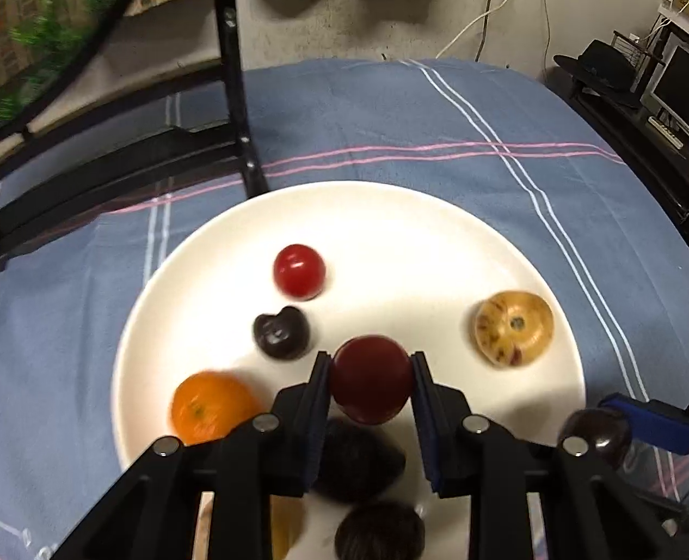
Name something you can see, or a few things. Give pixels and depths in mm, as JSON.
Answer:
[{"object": "dark red round fruit", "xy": [370, 385], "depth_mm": 105}, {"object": "round white plate", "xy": [397, 218], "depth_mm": 215}]

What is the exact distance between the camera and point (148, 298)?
0.17 m

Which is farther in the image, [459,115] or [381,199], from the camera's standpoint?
[459,115]

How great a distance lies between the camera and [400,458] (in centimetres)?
13.6

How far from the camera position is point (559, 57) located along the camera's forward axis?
2.435ft

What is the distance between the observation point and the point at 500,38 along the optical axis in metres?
0.75

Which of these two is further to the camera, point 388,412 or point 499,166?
point 499,166

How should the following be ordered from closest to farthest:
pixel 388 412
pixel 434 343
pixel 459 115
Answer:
pixel 388 412 → pixel 434 343 → pixel 459 115

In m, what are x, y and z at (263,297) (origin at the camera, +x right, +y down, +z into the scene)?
(-0.049, 0.010, 0.198)

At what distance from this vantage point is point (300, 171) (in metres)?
0.26

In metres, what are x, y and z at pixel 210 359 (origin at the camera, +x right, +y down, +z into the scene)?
(-0.077, 0.045, 0.176)

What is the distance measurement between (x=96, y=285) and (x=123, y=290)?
0.03 metres

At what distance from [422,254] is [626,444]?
162 millimetres

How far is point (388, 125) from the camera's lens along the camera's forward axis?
0.942 ft

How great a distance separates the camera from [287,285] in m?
0.18

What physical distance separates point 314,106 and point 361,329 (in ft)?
0.77

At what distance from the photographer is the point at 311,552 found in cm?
12.5

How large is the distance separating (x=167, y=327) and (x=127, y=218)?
0.13m
